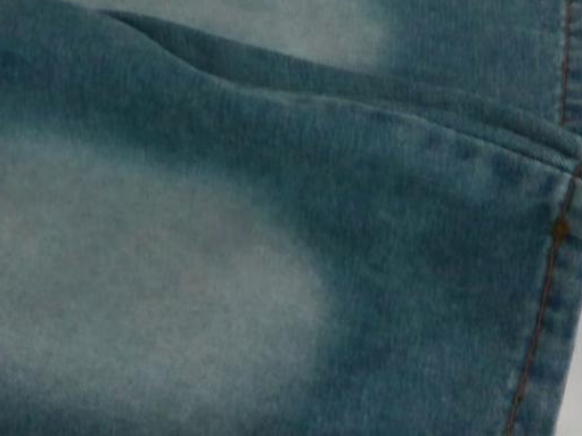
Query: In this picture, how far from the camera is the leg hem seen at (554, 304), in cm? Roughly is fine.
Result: 24
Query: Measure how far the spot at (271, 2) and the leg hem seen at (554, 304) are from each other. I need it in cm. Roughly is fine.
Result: 16
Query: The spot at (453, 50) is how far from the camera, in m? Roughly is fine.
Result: 0.28
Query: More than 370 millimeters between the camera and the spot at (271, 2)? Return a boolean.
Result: False
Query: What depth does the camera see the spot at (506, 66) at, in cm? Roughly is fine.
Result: 28
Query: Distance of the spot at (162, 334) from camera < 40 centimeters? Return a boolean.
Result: True
